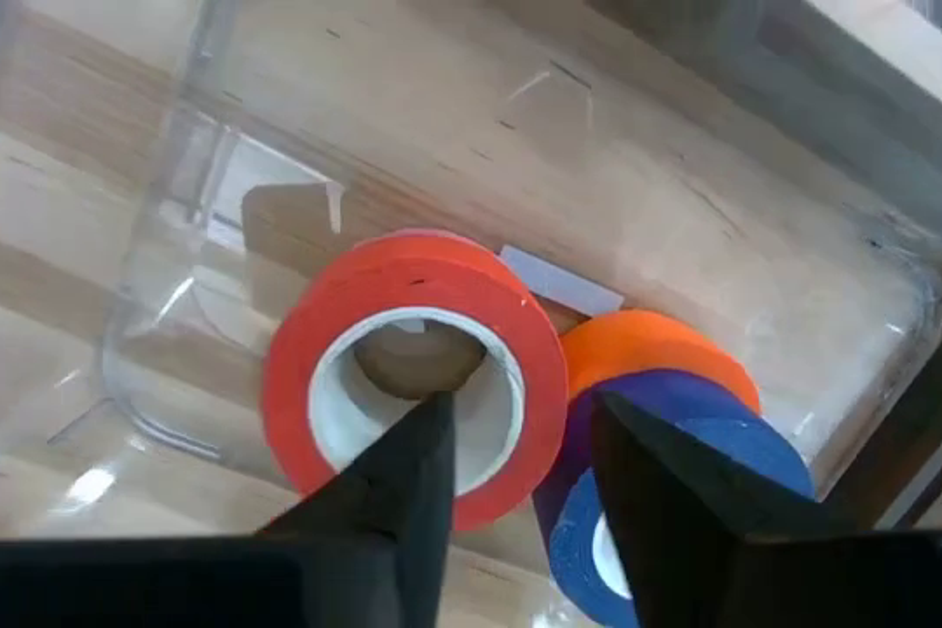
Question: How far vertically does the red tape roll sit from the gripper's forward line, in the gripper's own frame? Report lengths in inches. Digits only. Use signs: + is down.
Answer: -1.1

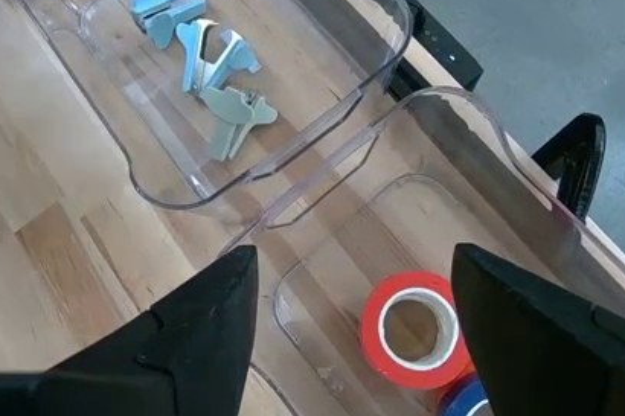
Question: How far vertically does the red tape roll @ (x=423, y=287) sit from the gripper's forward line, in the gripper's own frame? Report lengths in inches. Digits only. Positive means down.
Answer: 3.7

